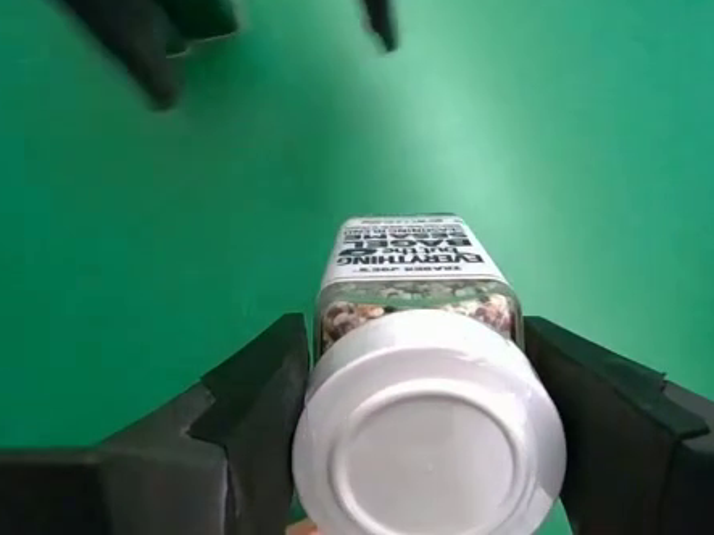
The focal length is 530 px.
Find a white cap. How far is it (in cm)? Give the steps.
Pixel: (429, 455)
Edges: (300, 422), (560, 422)
Size in pixels = 560 − 300 = 260 px
Real size ≈ 4.0 cm
Distance = focal length × real size ÷ size in pixels = 530 × 4.0 ÷ 260 = 8.2 cm
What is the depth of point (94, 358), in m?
0.309
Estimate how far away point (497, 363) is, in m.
0.079
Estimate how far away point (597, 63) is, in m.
0.311
